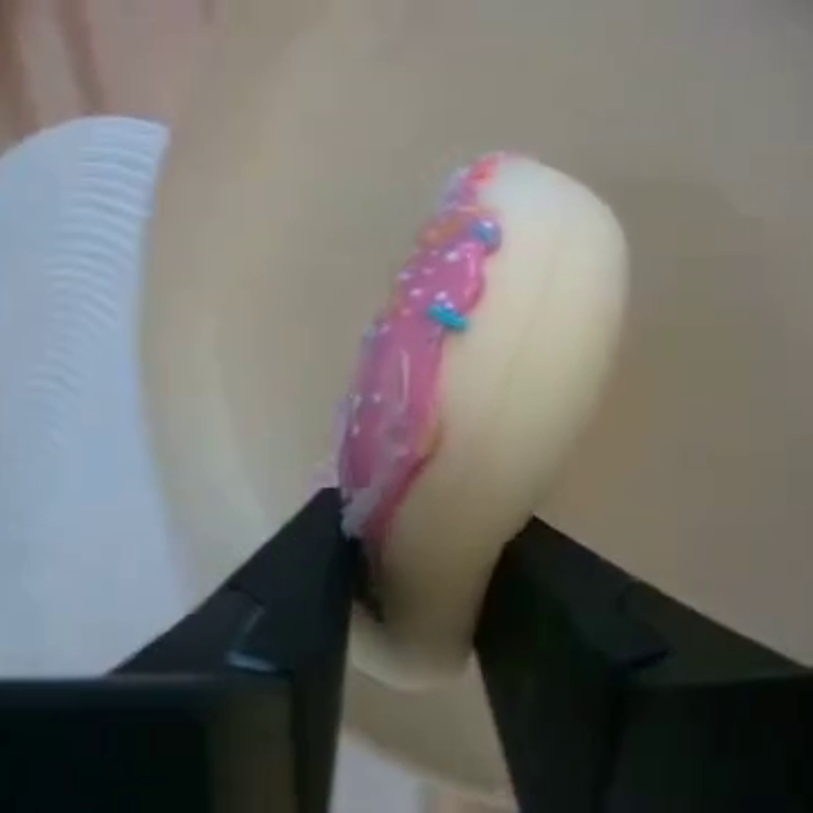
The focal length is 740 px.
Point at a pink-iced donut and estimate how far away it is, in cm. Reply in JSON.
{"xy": [477, 407], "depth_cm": 8.1}
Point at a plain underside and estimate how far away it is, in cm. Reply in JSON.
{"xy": [500, 531], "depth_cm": 8.5}
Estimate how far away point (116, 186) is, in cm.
25.6
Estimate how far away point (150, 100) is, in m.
0.248
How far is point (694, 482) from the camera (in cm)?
13.1
